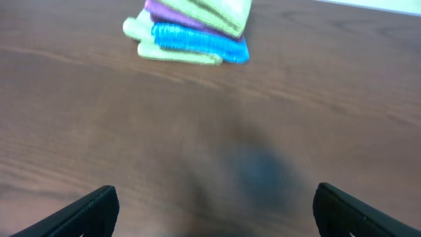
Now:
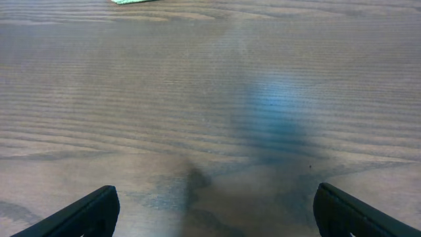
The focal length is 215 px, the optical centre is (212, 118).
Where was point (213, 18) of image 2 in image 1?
[223, 89]
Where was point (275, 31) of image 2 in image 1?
[273, 112]
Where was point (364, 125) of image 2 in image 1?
hidden
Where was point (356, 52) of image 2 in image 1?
[338, 144]
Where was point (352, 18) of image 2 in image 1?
[338, 112]
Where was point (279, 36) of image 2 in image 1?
[277, 117]
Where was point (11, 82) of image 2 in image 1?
[35, 114]
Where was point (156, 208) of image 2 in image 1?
out of view
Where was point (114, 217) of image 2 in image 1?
on the gripper
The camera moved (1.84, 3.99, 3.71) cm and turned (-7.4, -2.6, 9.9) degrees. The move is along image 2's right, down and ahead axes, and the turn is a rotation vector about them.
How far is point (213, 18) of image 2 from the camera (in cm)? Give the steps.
Match in image 1: (223, 89)
Lens distortion: small
With the camera's turn undone = (223, 89) rotated by (7.4, 2.6, -9.9) degrees = (225, 58)
Shift in y = 58 - 18 = 40 px
Pixels from centre = 58 - 118 = -60 px
Depth = (focal length * move down - pixels from centre * move ahead) / shift = (215 * 3.99 - (-60) * 3.71) / 40 = (857.85 - (-222.6)) / 40 = 1080.45 / 40 = 27.0 cm
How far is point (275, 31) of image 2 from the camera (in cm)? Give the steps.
Match in image 1: (273, 112)
Lens distortion: small
With the camera's turn undone = (273, 112) rotated by (7.4, 2.6, -9.9) degrees = (280, 72)
Shift in y = 72 - 31 = 41 px
Pixels from centre = 72 - 118 = -46 px
Depth = (focal length * move down - pixels from centre * move ahead) / shift = (215 * 3.99 - (-46) * 3.71) / 41 = (857.85 - (-170.66)) / 41 = 1028.51 / 41 = 25.1 cm
